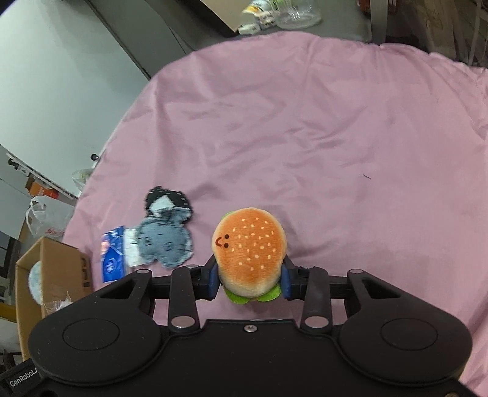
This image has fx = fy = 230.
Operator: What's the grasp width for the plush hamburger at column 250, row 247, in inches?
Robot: 1.5 in.
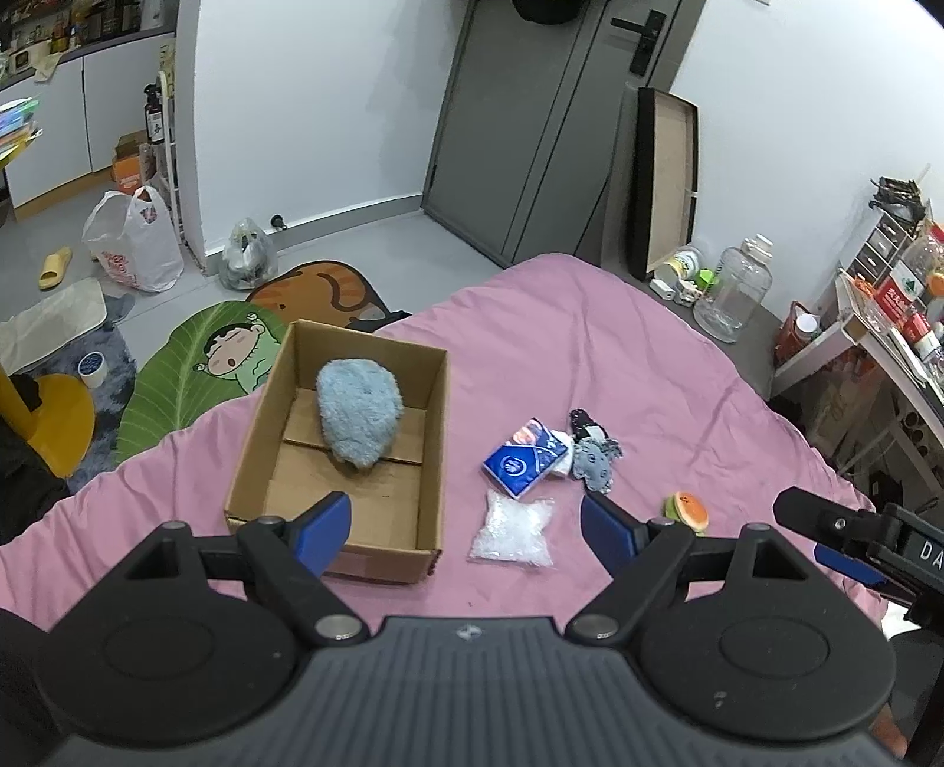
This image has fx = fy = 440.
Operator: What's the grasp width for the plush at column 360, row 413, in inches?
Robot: 3.0 in.
